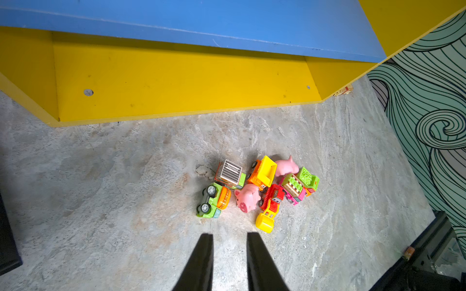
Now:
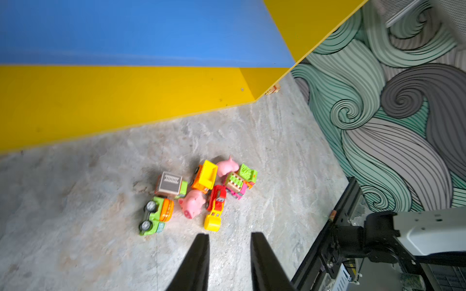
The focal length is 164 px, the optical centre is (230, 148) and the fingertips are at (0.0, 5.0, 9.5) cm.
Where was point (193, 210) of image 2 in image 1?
[249, 204]
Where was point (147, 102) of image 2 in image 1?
[215, 91]
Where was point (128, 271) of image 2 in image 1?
[183, 247]
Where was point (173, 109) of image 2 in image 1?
[238, 100]
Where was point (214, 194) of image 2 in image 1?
[270, 193]
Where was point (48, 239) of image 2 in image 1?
[128, 200]
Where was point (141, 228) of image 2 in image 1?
[200, 210]
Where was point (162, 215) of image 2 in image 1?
[219, 201]
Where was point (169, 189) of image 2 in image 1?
[229, 177]
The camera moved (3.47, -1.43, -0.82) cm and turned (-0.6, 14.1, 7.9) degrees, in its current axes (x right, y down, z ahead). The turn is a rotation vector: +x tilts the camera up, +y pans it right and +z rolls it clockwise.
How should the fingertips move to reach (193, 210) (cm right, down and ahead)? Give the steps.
Same point in image 1: (249, 204)
Lens distortion: small
Without the rotation = (249, 204) rotated by (0.6, -14.1, -7.9) degrees = (216, 202)
Parallax in x = 216 - 193 = 23 px
Pixels from centre = 216 - 230 = -14 px
Depth = (focal length × move right - pixels from centre × move ahead) / parallax = (164 × 3.47 - (-14) × (-0.82)) / 23 = (569.08 - 11.48) / 23 = 557.6 / 23 = 24.2 cm
Right of the camera ≈ -5.5 cm
Down from the camera ≈ 8.7 cm
From the fingertips = (right, down, depth) - fingertips = (-5.5, 8.7, 24.2) - (0.0, 5.0, 9.5) = (-5.5, 3.7, 14.7) cm
Between the fingers? no
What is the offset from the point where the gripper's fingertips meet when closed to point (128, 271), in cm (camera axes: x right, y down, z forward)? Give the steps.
Same point in image 1: (183, 247)
Lens distortion: small
Without the rotation = (183, 247) rotated by (0.6, -14.1, -7.9) degrees = (152, 263)
Parallax in x = 152 - 128 = 24 px
Pixels from centre = 152 - 230 = -78 px
Depth = (focal length × move right - pixels from centre × move ahead) / parallax = (164 × 3.47 - (-78) × (-0.82)) / 24 = (569.08 - 63.96) / 24 = 505.12 / 24 = 21.0 cm
Right of the camera ≈ -13.1 cm
Down from the camera ≈ 14.9 cm
From the fingertips = (right, down, depth) - fingertips = (-13.1, 14.9, 21.0) - (0.0, 5.0, 9.5) = (-13.1, 9.9, 11.5) cm
Between the fingers? no
